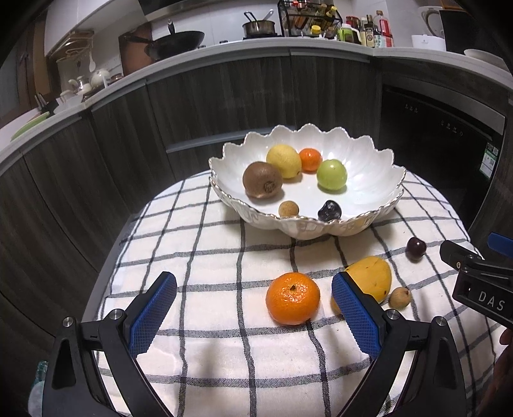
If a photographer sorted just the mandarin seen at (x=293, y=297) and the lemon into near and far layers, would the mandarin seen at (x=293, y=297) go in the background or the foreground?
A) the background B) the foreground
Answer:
B
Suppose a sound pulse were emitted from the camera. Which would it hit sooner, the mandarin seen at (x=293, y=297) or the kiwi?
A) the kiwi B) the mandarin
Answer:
B
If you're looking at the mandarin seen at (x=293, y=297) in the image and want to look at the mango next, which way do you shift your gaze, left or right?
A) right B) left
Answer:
A
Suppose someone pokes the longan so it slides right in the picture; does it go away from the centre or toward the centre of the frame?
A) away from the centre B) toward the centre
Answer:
A
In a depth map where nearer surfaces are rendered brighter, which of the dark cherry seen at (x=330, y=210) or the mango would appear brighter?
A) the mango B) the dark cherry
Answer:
A
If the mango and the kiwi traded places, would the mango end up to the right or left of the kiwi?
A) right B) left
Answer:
B
